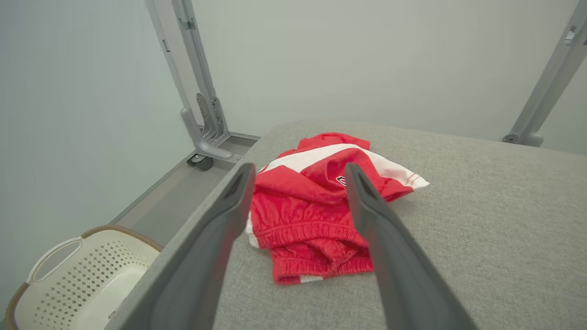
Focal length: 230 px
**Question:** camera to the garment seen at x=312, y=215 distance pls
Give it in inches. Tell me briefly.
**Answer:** 8.0 inches.

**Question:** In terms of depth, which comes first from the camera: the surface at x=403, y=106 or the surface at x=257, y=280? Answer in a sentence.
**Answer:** The surface at x=257, y=280 is closest.

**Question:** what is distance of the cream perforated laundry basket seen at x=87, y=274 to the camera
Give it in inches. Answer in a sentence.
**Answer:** I'd say 18.2 inches.

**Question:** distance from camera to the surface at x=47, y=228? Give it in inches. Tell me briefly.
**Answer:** About 17.1 inches.

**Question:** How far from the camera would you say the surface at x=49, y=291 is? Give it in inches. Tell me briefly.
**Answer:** Approximately 15.8 inches.

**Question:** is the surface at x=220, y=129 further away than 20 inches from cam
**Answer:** Yes

